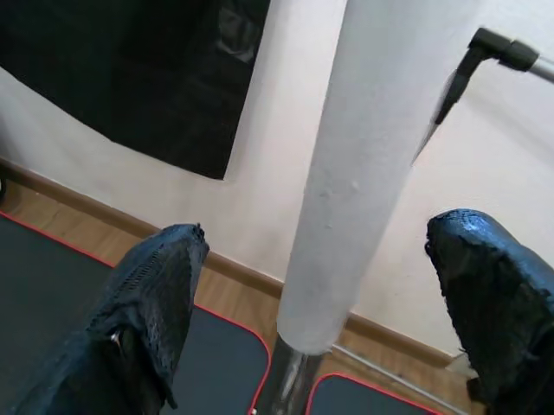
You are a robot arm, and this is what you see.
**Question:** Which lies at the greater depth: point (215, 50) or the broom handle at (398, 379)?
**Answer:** broom handle at (398, 379)

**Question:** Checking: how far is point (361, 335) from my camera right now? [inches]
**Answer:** 37.9

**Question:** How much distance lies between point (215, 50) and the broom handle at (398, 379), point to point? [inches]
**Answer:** 34.3

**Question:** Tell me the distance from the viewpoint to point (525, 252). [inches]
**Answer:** 2.8

